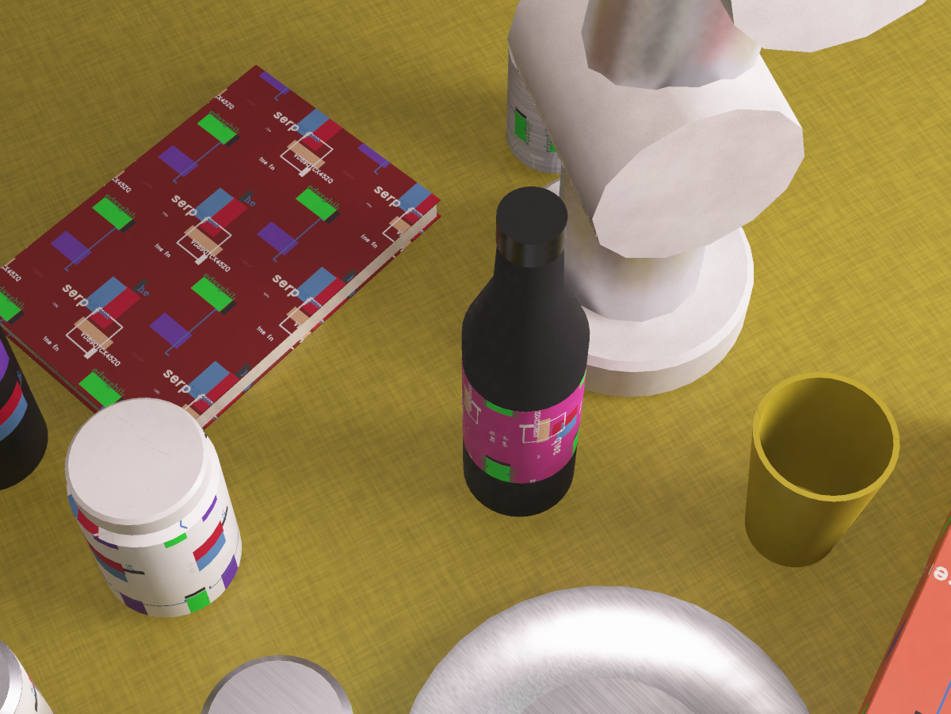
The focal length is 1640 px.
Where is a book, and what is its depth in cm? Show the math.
Location: (211, 254)
Endpoints: (62, 385), (345, 130)
Size in the image = √((345 − 62)² + (385 − 130)²) = 381 px
True size ≈ 22.5 cm
Depth = focal length × true size / size in the image = 1640 × 22.5 / 381 = 96.9 cm
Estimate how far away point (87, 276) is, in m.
0.929
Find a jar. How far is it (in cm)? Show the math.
Location: (154, 506)
Endpoints: (86, 539), (222, 474)
Size in the image = √((222 − 86)² + (539 − 474)²) = 151 px
True size ≈ 7.0 cm
Depth = focal length × true size / size in the image = 1640 × 7.0 / 151 = 76.0 cm
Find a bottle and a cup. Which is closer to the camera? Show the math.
Bottle: pixel (524, 363), depth ≈ 74.5 cm
Cup: pixel (815, 456), depth ≈ 85.2 cm
Depths: 74.5 < 85.2
Closer to the camera: bottle
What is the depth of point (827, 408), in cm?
81.9
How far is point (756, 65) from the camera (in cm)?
75.5
